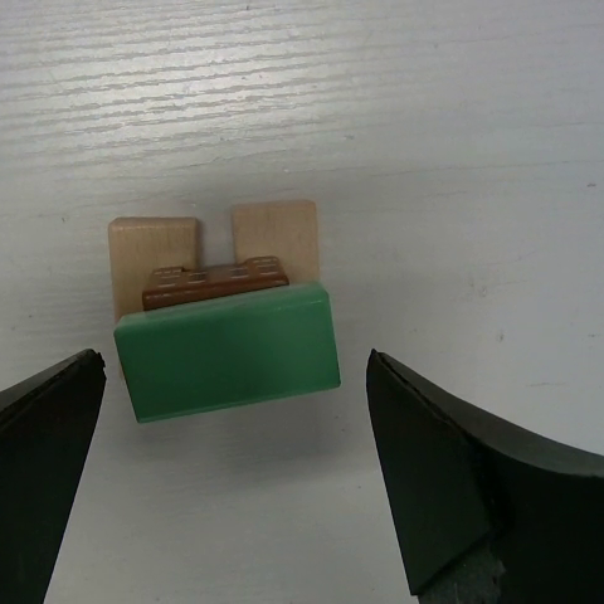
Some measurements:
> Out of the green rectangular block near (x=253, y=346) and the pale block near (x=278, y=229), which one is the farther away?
the pale block
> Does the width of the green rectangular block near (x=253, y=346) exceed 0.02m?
yes
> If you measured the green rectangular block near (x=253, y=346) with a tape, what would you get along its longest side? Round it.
0.06m
